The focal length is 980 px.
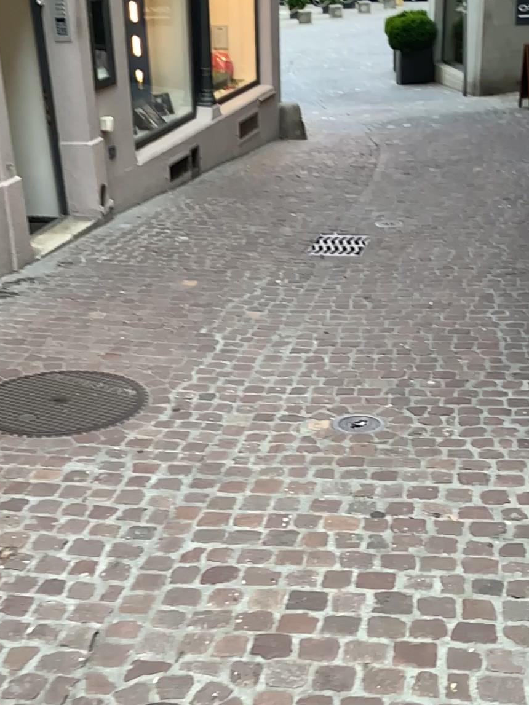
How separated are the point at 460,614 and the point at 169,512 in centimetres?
107

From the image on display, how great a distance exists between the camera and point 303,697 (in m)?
2.25

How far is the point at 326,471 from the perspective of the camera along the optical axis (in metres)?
3.44

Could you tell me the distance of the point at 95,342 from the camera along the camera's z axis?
4.89m

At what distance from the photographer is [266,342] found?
4.88 m

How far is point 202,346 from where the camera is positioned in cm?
483

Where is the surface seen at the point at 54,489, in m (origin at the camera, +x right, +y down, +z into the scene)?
(-0.73, 0.48, 3.36)

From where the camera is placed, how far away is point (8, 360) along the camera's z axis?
4650 millimetres

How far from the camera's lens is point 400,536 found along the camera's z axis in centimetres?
296

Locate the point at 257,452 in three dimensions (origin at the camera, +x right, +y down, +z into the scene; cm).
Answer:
(-3, 37, 362)

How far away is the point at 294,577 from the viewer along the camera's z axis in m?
2.77

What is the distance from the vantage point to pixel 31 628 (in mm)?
2581

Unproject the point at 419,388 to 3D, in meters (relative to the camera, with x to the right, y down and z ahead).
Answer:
(0.66, 0.15, 4.17)
